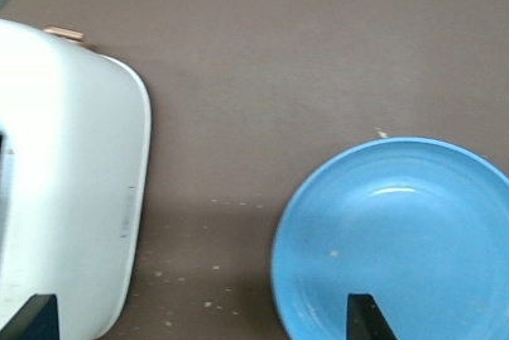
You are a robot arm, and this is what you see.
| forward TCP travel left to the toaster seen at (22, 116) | 90mm |
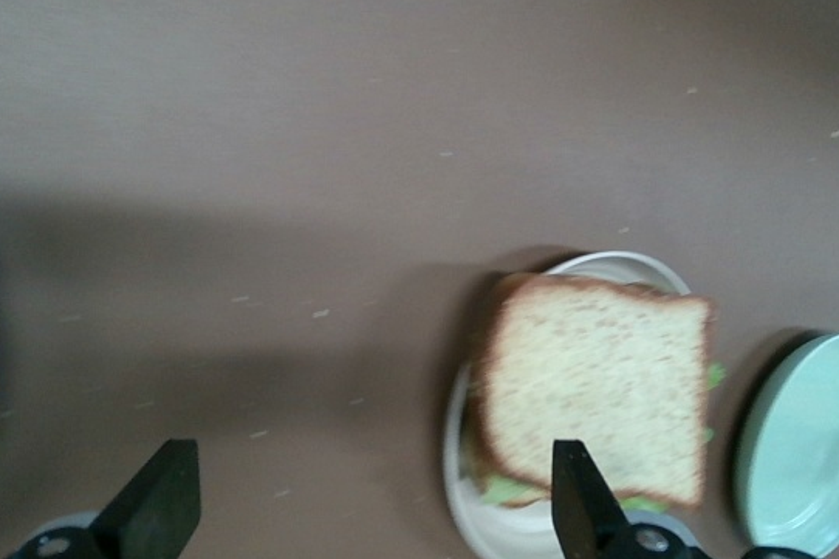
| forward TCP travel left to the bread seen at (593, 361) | 158mm |
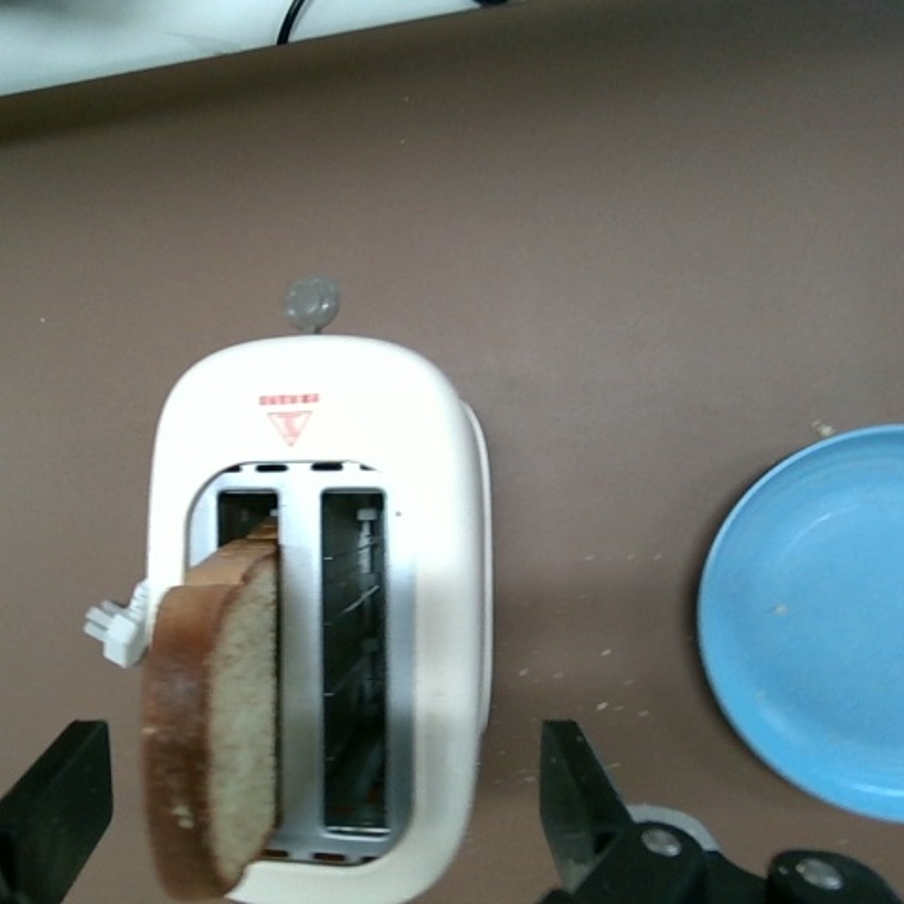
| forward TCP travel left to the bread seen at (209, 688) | 42mm |
